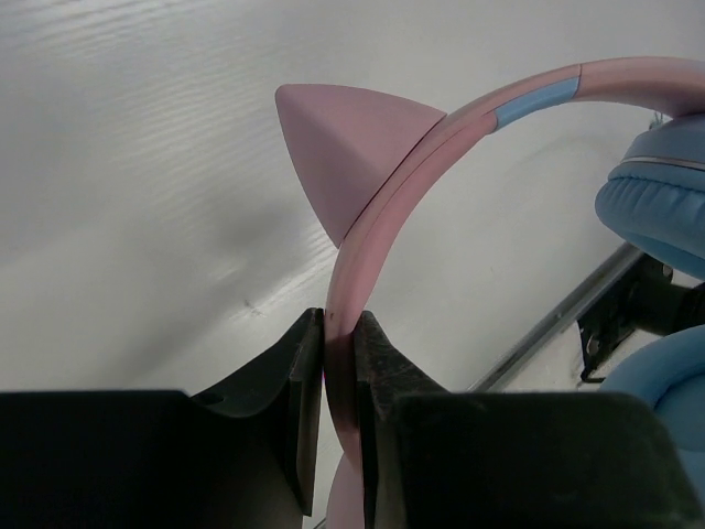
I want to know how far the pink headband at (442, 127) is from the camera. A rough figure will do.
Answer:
5 in.
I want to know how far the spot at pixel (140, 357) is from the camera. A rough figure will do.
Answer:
9 in.
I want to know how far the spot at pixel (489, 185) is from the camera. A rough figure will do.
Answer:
13 in.
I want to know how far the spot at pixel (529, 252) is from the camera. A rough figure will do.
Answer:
15 in.
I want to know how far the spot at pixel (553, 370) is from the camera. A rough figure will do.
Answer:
18 in.
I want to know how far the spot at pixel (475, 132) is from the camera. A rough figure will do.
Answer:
4 in.
